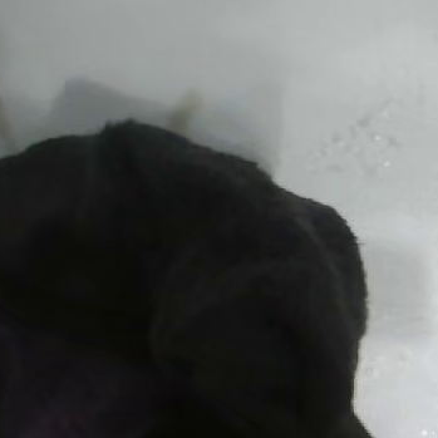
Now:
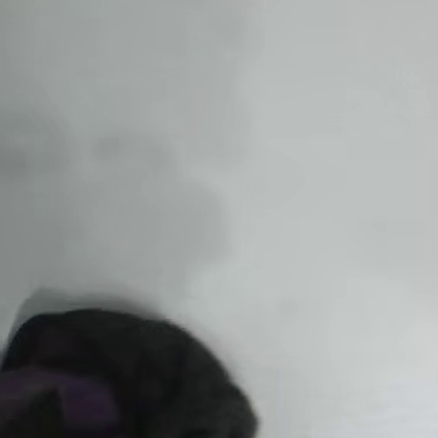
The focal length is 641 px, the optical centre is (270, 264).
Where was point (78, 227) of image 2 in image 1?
out of view
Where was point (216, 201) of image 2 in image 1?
out of view
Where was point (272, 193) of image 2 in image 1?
out of view
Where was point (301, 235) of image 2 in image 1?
out of view
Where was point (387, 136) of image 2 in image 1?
out of view
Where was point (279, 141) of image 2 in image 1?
out of view
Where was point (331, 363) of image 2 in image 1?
out of view
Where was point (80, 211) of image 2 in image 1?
out of view
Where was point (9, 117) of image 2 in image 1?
out of view
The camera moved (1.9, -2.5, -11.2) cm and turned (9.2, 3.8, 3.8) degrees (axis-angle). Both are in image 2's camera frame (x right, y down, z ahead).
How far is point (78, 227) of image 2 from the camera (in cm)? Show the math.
Match in image 1: out of view, so can't triangulate
Estimated depth ~ 25.8 cm
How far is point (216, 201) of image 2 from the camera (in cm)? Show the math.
Match in image 1: out of view, so can't triangulate
Estimated depth ~ 26.7 cm
